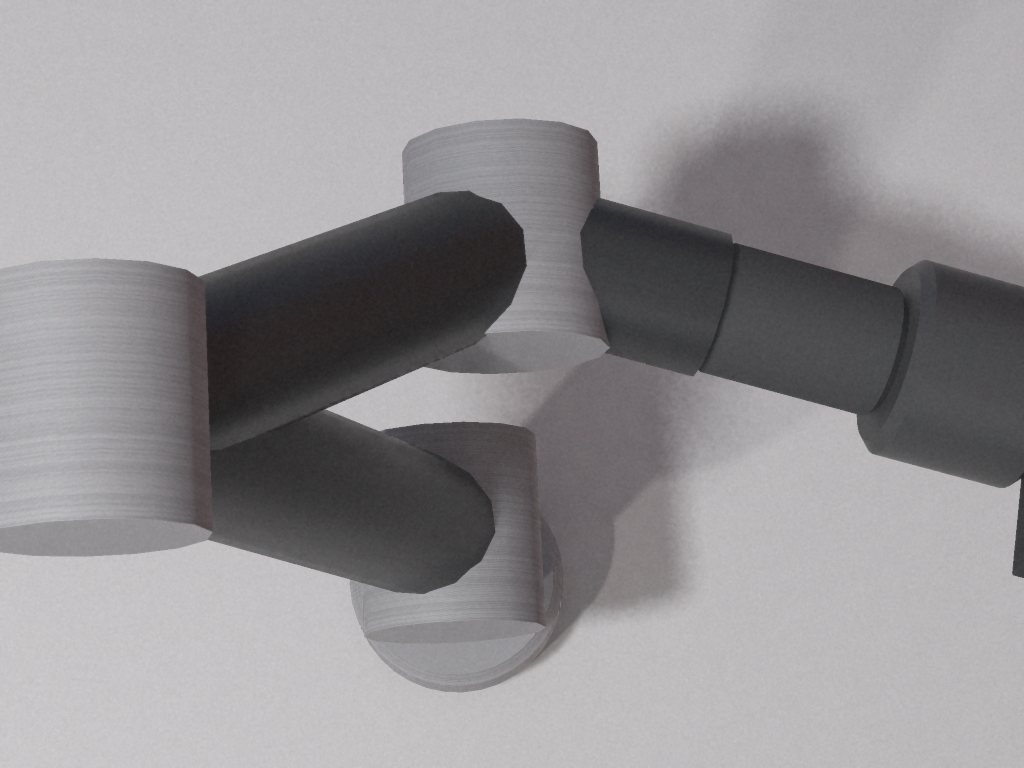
From where this photo was taken, how far away is pixel (79, 508)? 0.750 m
From where this photo was taken, how far away is pixel (492, 25)? 1.222 m
From where this photo was taken, how far away is pixel (962, 688)? 1.165 m
From where this photo was taken, how far away is pixel (11, 332)? 0.764 m
From where this photo was taken, how far away is pixel (1018, 275)? 1.200 m
